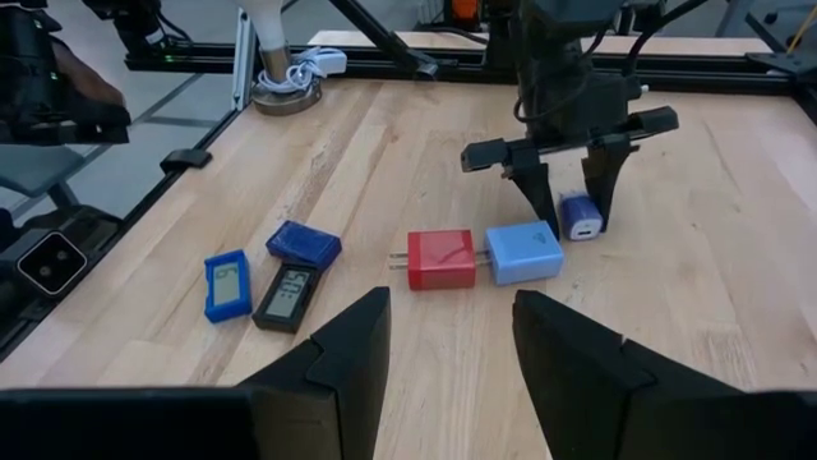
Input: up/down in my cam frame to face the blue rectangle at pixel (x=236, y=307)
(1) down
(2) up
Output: (1)
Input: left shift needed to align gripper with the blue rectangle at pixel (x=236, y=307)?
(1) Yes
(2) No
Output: (1)
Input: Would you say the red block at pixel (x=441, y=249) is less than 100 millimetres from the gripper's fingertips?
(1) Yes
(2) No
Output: (2)
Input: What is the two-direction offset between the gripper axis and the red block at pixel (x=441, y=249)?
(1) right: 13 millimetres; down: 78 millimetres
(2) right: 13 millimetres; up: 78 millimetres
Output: (1)
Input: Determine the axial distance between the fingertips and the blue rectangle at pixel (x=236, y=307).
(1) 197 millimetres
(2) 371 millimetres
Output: (1)
